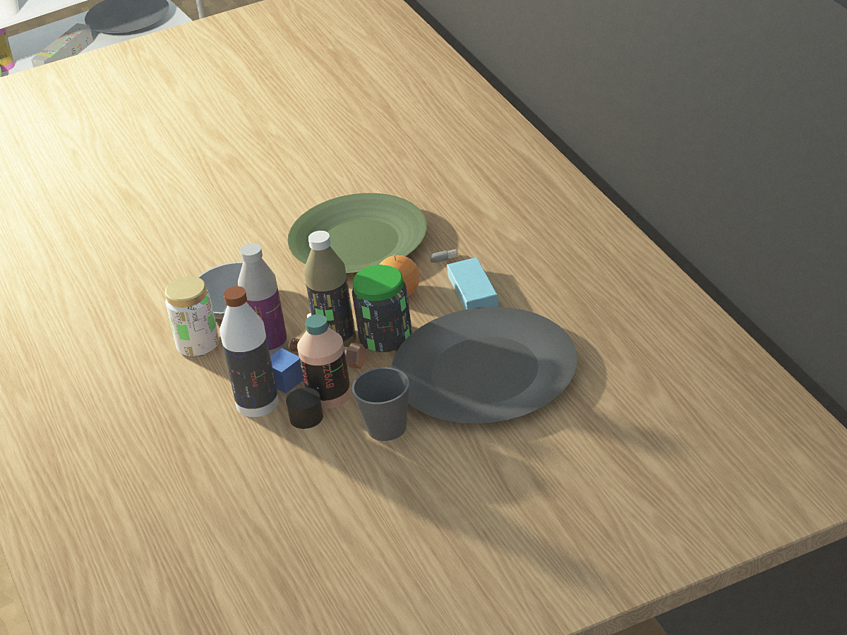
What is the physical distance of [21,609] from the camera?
3.588 m

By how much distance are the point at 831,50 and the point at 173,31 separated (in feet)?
5.428

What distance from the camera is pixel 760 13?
2.280 m

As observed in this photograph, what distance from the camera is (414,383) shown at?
2516 millimetres

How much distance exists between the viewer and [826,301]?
2367mm

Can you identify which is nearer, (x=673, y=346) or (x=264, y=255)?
(x=673, y=346)

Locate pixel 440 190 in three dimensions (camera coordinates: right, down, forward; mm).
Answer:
(28, -207, 2926)

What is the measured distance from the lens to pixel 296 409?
246.1 centimetres

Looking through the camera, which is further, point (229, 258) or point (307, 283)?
point (229, 258)

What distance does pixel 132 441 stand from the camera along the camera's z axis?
2.497 m

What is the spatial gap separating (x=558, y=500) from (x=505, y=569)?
0.138 meters

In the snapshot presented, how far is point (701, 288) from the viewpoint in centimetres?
264.1

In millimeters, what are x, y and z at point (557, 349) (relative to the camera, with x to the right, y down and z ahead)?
(190, 45, 2541)

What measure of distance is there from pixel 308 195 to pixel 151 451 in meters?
0.641

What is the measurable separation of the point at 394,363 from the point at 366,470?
8.26 inches

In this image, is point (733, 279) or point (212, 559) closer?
point (212, 559)

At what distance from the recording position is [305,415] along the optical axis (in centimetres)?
246.6
